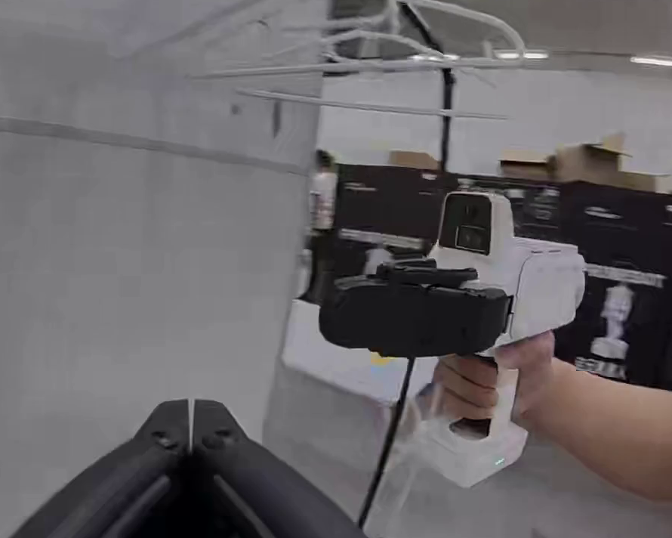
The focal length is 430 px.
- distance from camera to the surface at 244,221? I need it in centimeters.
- 68.2 cm
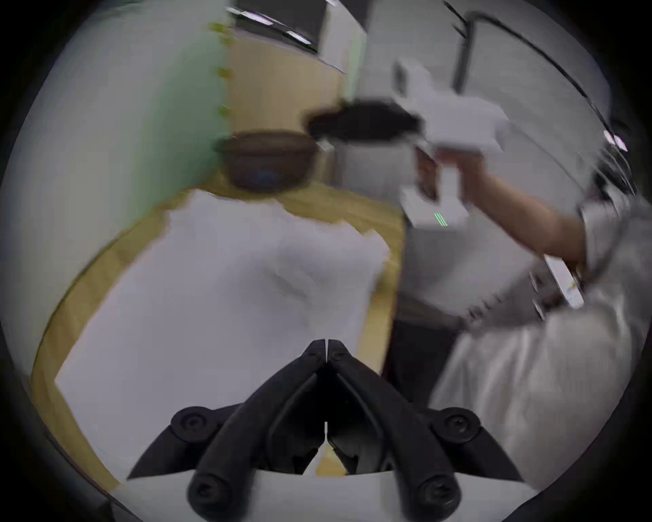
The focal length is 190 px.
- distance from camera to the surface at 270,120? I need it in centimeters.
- 91.2 cm
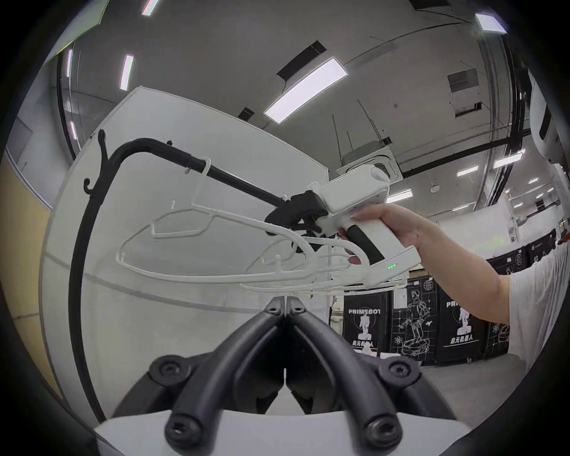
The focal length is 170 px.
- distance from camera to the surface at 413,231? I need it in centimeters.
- 19.6 cm
